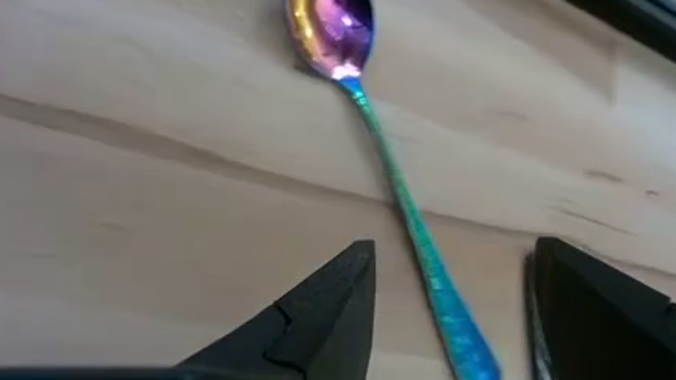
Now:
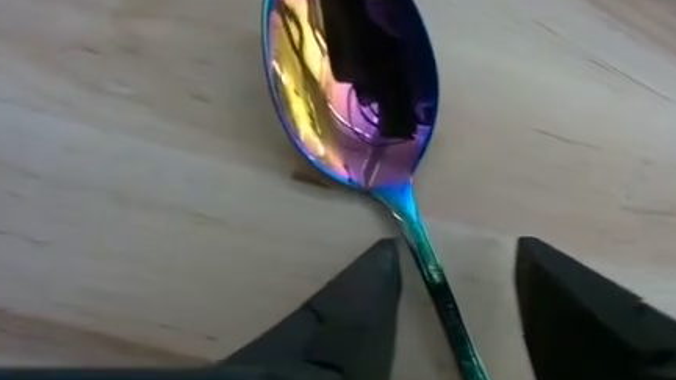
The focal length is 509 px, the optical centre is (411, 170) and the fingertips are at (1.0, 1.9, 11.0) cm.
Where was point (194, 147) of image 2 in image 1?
[235, 44]
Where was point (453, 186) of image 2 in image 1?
[385, 85]
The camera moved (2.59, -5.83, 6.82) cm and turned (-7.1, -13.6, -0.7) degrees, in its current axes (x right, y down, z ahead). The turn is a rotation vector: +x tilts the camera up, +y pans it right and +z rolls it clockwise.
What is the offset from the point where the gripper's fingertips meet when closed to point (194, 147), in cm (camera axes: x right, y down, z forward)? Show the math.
Same point in image 1: (235, 44)
Lens distortion: small
With the camera's turn undone = (235, 44) rotated by (7.1, 13.6, 0.7) degrees = (360, -19)
Parallax in x = 360 - 194 = 166 px
Pixels from centre = 360 - 411 = -51 px
Depth = (focal length * move right - pixels from centre * move ahead) / parallax = (509 * 2.59 - (-51) * 6.82) / 166 = (1318.31 - (-347.82)) / 166 = 1666.13 / 166 = 10.0 cm
Right of the camera = (x - centre x) * depth / focal length = (194 - 411) * 10.0 / 509 = -4.3 cm
Down from the camera = (y - centre y) * depth / focal length = (147 - 170) * 10.0 / 509 = -0.5 cm
From the fingertips = (right, down, depth) - fingertips = (-4.3, -0.5, 10.0) - (1.0, 1.9, 11.0) = (-5.3, -2.4, -1.0) cm
Would closing now pinch that exact spot? no
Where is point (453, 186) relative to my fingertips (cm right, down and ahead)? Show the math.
Same point in image 1: (385, 85)
Lens distortion: small
With the camera's turn undone = (385, 85) rotated by (7.1, 13.6, 0.7) degrees = (510, 17)
Parallax in y = 17 - 186 = -169 px
Pixels from centre = 17 - 170 = -153 px
Depth = (focal length * move down - pixels from centre * move ahead) / parallax = (509 * (-5.83) - (-153) * 6.82) / (-169) = (-2967.47 - (-1043.46)) / (-169) = -1924.01 / (-169) = 11.4 cm
Right of the camera = (x - centre x) * depth / focal length = (453 - 411) * 11.4 / 509 = 0.9 cm
Down from the camera = (y - centre y) * depth / focal length = (186 - 170) * 11.4 / 509 = 0.4 cm
From the fingertips = (right, down, depth) - fingertips = (0.9, 0.4, 11.4) - (1.0, 1.9, 11.0) = (-0.1, -1.5, 0.4) cm
Would closing now pinch that exact spot? maybe
